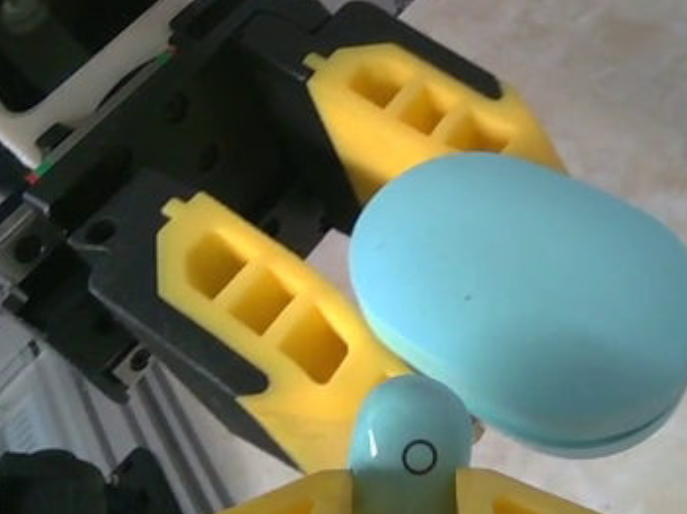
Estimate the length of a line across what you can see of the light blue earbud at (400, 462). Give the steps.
Physical size ~ 1.3 cm
Endpoints: (350, 450), (455, 476)
Apparent size = sqrt((455 - 350)**2 + (476 - 450)**2) = 108 px
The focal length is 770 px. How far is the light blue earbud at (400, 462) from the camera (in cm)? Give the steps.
Depth = focal length * physical size / apparent size = 770 * 1.3 / 108 = 9.3 cm
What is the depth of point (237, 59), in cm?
16.9
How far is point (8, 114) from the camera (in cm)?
13.2
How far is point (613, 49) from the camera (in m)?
0.566
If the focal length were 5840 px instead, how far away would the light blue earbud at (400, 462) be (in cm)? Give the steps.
Depth = focal length * physical size / apparent size = 5840 * 1.3 / 108 = 70.3 cm
